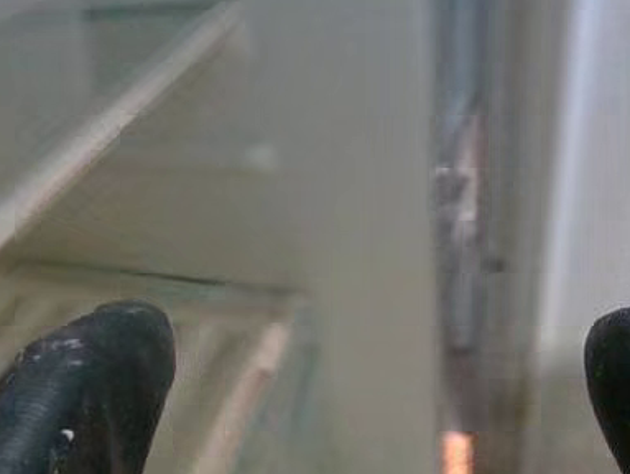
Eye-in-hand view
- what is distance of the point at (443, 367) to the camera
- The point at (443, 367) lies at roughly 43.1 centimeters from the camera.
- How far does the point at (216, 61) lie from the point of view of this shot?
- The camera depth at the point at (216, 61) is 33.4 centimeters.
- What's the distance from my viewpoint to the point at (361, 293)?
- The distance between the lens and the point at (361, 293) is 40.4 centimeters.
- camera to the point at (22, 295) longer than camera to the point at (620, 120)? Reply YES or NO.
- YES.
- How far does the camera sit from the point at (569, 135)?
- From the viewpoint of this photo, the point at (569, 135) is 30.9 centimeters away.
